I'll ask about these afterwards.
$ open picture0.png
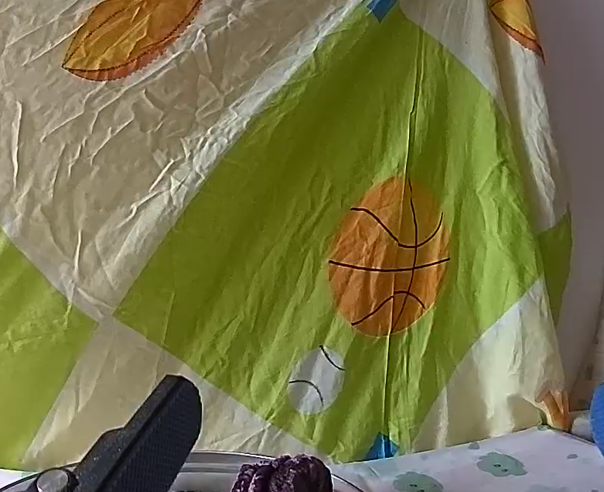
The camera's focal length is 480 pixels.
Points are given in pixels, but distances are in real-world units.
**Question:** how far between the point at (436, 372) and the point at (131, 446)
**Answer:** 454 millimetres

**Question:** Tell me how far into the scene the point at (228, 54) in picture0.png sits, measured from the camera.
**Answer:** 460 millimetres

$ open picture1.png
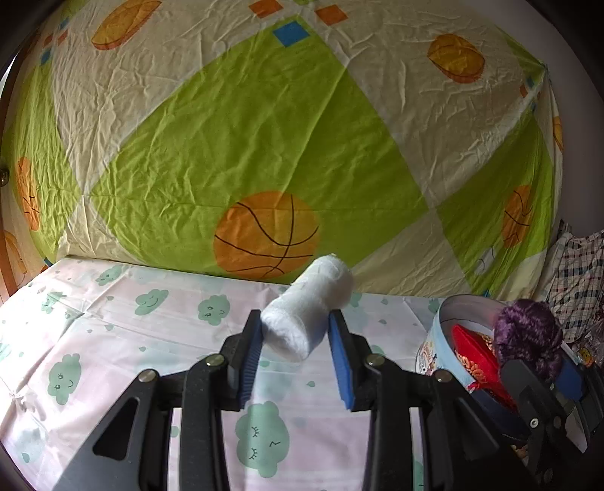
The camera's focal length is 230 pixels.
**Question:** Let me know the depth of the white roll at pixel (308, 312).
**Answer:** 109 millimetres

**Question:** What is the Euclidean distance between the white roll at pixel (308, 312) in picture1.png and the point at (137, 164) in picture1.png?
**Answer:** 305 millimetres

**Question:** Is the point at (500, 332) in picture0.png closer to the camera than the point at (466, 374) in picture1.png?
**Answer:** no

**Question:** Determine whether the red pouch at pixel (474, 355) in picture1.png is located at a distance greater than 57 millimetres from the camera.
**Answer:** yes

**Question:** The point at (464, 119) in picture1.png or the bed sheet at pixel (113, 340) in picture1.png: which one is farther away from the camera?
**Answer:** the point at (464, 119) in picture1.png

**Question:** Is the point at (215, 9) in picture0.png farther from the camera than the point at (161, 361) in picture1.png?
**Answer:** yes

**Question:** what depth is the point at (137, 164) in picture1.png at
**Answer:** 245 millimetres

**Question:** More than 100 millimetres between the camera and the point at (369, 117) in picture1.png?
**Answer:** yes

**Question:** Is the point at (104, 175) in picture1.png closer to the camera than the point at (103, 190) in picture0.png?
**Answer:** yes

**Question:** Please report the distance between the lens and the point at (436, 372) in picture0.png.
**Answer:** 490 millimetres

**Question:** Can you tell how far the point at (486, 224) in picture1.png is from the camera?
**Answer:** 350 millimetres

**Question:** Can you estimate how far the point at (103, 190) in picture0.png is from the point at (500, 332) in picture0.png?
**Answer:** 437 millimetres

